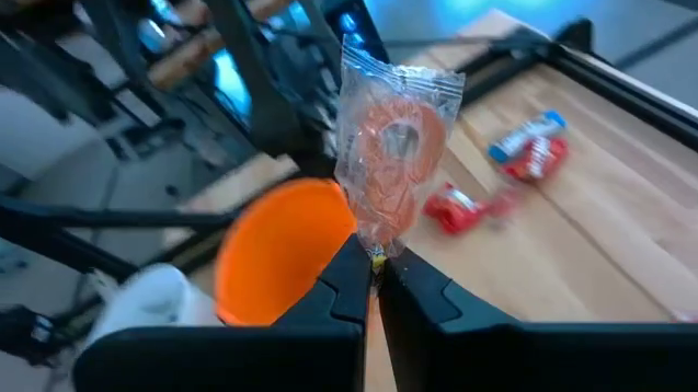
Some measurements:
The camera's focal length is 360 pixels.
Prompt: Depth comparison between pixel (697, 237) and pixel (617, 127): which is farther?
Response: Pixel (617, 127)

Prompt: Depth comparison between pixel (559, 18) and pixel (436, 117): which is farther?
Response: Pixel (559, 18)

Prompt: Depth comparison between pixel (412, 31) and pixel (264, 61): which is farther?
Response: Pixel (412, 31)

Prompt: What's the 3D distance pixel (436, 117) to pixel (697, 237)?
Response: 37.2 centimeters

